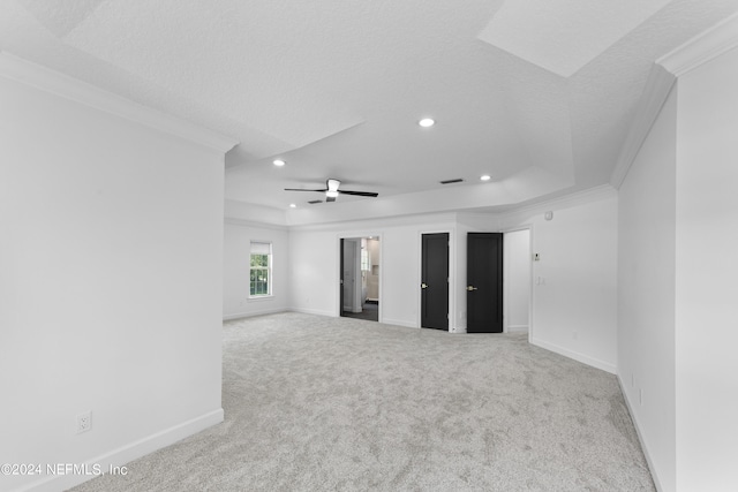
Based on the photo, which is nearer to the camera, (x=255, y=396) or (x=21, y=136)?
(x=21, y=136)

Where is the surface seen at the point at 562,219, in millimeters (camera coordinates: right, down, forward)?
(3061, -420, 4973)

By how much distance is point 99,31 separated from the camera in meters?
1.63

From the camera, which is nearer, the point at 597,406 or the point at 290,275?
the point at 597,406

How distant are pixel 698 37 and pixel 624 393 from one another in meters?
3.39

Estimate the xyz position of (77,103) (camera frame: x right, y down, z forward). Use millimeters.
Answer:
(-1890, -928, 2037)

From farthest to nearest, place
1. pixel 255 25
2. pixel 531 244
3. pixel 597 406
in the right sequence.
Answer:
pixel 531 244 > pixel 597 406 > pixel 255 25

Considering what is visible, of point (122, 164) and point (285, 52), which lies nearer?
point (285, 52)

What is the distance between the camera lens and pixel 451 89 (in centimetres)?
234

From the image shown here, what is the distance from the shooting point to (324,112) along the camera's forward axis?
260 centimetres

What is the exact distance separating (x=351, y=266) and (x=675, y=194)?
8.17 metres

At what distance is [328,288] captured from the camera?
833 cm

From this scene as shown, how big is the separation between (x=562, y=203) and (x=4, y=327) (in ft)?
20.1

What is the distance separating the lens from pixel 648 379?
2266mm

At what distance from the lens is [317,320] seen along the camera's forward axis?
7.54 meters

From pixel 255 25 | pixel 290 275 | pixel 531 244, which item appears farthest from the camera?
pixel 290 275

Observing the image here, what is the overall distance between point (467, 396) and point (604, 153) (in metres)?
2.80

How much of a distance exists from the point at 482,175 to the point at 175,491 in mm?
4964

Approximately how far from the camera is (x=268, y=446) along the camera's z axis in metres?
2.42

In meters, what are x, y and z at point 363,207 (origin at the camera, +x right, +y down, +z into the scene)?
(-0.12, -0.86, 7.10)

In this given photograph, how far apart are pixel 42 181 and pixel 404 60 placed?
7.62 feet

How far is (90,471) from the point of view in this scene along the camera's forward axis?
6.66 ft

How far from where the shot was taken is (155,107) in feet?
7.55
